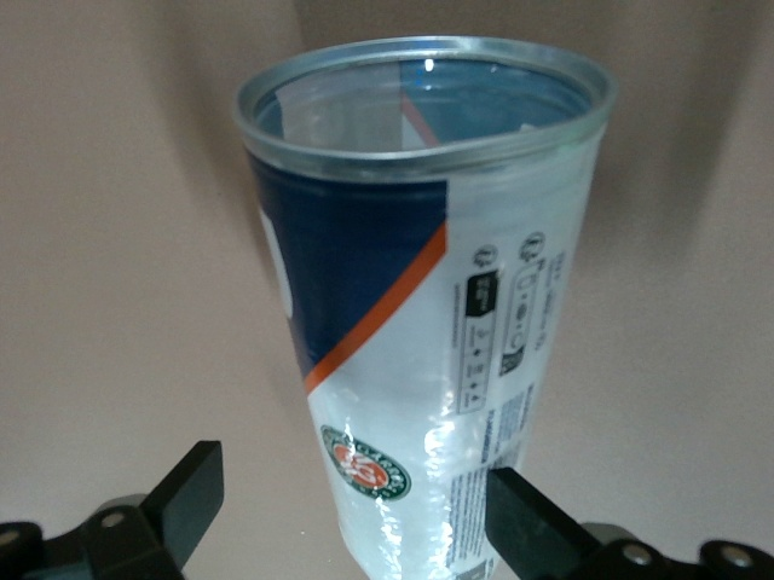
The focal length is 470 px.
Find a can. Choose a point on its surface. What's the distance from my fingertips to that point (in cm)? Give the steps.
Where the fingertips would meet: pixel (361, 472), depth ≈ 16.4 cm
Can: pixel (423, 163), depth ≈ 8.1 cm
Ahead = object depth - fingertip depth = 8.1 - 16.4 = -8.3 cm
Right of the fingertips ≈ 1.6 cm
Down from the fingertips ≈ -8.5 cm
Distance = √(ahead² + right² + down²) = √((-8.3)² + 1.6² + (-8.5)²) = 12.0 cm
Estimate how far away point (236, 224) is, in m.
0.168
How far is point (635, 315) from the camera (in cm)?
17.3
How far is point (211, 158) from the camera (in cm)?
15.2
